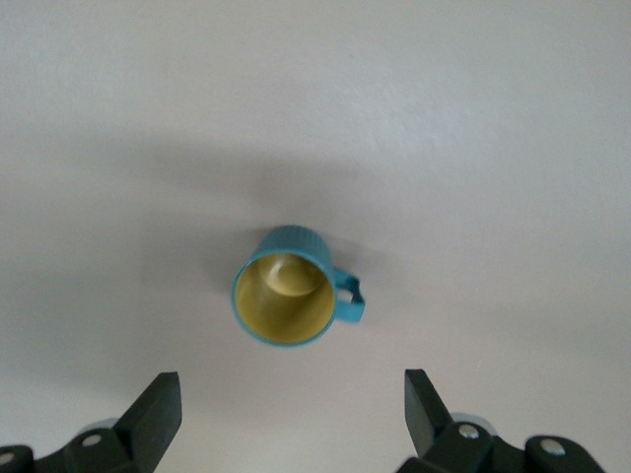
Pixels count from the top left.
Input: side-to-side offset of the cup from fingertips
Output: 0.017m to the left
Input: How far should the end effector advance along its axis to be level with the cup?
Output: 0.220m
